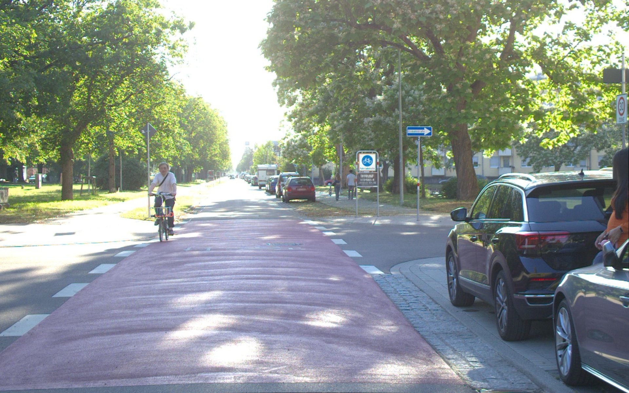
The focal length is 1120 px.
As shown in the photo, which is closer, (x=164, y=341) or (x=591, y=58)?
(x=164, y=341)

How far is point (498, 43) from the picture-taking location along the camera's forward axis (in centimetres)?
4738

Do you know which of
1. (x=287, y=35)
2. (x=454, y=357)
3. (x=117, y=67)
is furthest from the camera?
(x=117, y=67)

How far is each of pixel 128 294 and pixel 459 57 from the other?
2993cm

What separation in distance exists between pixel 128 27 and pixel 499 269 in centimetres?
3329

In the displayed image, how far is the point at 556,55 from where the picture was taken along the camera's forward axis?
41.9 m

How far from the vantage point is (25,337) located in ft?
36.6

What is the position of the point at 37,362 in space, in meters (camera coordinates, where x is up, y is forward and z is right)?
(-1.47, 9.73, -2.38)

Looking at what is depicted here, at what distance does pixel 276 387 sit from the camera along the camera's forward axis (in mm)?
8332

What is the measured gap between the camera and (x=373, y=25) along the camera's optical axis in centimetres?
4229

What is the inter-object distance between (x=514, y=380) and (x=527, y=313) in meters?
1.29

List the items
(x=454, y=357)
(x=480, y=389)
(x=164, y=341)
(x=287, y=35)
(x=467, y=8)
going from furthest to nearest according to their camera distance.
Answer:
1. (x=287, y=35)
2. (x=467, y=8)
3. (x=164, y=341)
4. (x=454, y=357)
5. (x=480, y=389)

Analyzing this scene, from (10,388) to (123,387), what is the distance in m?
0.91

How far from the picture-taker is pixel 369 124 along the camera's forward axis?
65.6 metres

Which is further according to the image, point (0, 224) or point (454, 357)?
point (0, 224)

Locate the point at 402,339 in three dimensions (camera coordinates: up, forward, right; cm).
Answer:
(-141, 1084, 87)

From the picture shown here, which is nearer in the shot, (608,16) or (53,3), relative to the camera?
(608,16)

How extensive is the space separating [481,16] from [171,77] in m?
17.7

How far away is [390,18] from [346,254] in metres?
27.7

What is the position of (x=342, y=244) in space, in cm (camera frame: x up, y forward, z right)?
(-108, 2349, 63)

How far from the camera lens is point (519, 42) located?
43.6 m

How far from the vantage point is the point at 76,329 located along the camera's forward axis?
11730 millimetres

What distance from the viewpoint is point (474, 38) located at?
1547 inches
